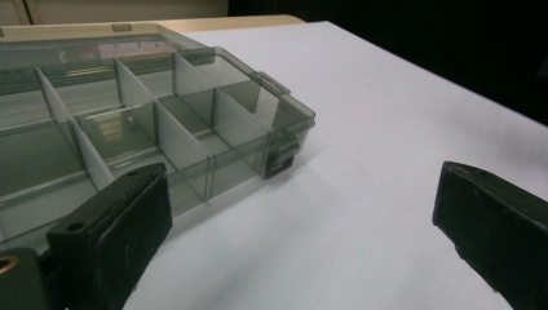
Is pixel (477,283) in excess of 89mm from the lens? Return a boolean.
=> true
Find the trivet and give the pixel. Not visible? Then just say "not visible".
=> not visible
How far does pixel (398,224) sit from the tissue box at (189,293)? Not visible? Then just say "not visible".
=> not visible
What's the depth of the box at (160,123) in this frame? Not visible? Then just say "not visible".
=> About 190mm from the camera.
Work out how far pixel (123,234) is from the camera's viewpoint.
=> I'd say 64mm.
